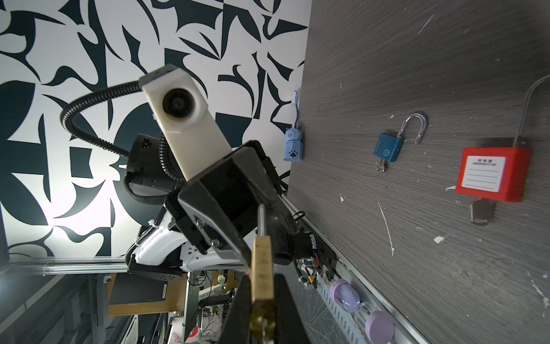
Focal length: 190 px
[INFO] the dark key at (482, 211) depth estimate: 188 mm
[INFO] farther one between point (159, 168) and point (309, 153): point (309, 153)
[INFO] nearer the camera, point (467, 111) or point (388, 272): point (467, 111)
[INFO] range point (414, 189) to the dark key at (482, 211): 80 mm
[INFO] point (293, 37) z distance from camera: 709 mm
